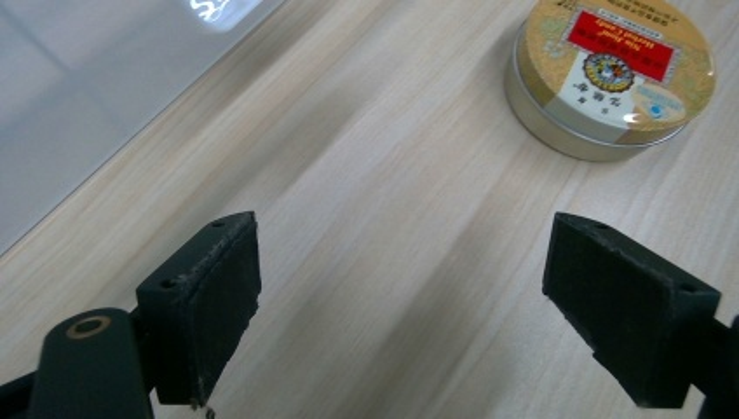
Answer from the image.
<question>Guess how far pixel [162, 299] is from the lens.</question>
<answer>Relative to the camera, pixel [162, 299] sits at a depth of 2.4 in.</answer>
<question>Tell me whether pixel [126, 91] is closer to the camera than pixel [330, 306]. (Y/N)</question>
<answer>N.</answer>
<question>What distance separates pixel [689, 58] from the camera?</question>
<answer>Measured from the camera, pixel [689, 58] is 5.4 in away.</answer>
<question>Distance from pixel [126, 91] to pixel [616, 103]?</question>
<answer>The real-world distance between pixel [616, 103] and pixel [126, 91] is approximately 7.3 in.</answer>
